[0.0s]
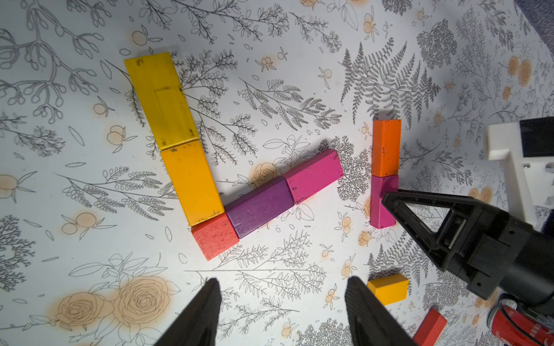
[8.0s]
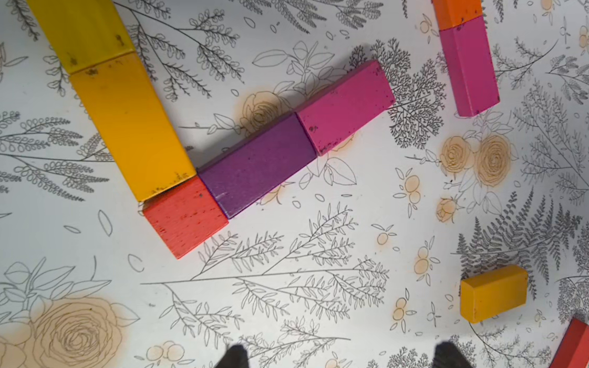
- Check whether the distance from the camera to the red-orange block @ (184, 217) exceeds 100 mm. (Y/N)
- Y
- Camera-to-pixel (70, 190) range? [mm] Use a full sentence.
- Pixel (70, 190) has a depth from the camera of 185 mm.
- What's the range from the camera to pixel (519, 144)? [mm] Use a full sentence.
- In camera coordinates, pixel (519, 144) has a depth of 275 mm.
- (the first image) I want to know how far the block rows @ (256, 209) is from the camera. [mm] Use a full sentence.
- From where the picture was taken, the block rows @ (256, 209) is about 190 mm away.
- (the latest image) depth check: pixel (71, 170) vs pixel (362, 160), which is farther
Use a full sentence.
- Between pixel (71, 170) and pixel (362, 160), the more distant from the lens is pixel (362, 160).
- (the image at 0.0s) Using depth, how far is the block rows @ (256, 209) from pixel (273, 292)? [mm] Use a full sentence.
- Pixel (273, 292) lies at a distance from the block rows @ (256, 209) of about 99 mm.
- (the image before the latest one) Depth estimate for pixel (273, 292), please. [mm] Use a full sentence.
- The distance from the camera to pixel (273, 292) is 228 mm.
